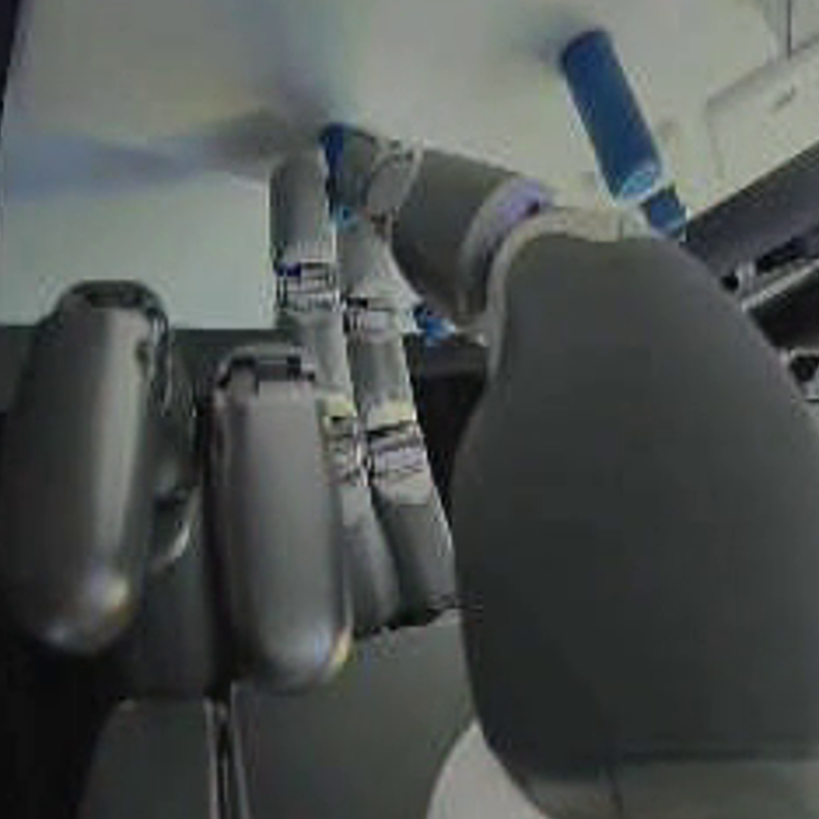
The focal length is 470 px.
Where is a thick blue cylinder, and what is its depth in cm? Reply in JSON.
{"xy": [624, 152], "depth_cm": 11.3}
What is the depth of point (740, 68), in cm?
17.5
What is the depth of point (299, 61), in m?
0.10
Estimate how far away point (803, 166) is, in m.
0.33
